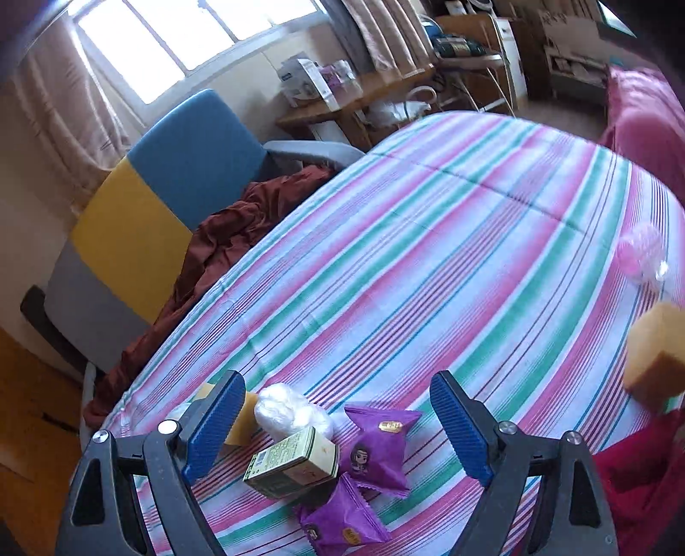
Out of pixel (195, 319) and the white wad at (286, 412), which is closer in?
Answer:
white wad at (286, 412)
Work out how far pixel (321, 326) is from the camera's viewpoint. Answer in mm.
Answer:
257
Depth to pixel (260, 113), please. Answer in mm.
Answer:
935
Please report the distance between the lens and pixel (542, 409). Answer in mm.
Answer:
126
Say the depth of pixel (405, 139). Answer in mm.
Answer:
397
